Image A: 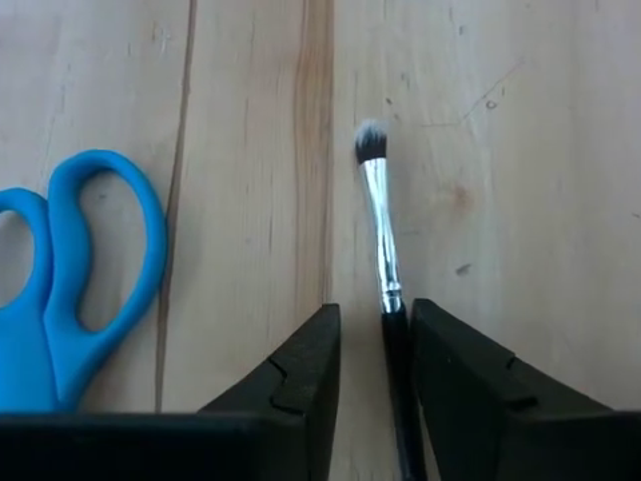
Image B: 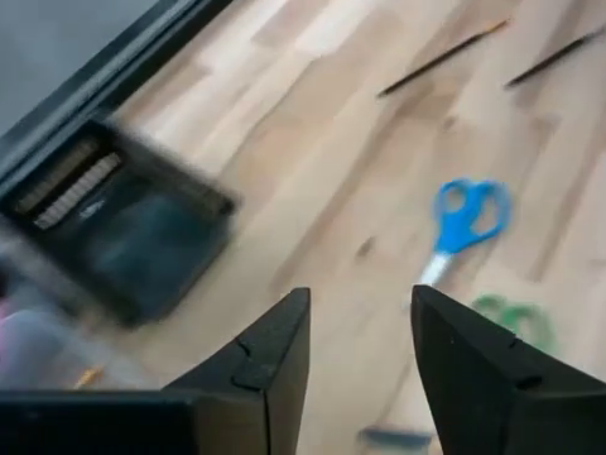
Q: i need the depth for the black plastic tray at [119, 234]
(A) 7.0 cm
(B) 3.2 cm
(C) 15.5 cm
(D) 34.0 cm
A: D
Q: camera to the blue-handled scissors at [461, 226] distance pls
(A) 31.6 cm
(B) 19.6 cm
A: A
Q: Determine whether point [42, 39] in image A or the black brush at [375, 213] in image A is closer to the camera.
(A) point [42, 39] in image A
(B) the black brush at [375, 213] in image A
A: B
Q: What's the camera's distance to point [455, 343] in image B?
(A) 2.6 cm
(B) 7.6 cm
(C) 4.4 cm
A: B
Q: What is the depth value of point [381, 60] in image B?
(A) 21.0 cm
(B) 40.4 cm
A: B
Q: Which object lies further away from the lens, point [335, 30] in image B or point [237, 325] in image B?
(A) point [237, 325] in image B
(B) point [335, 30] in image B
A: B
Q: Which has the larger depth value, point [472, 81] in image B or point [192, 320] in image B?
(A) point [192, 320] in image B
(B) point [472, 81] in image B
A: B
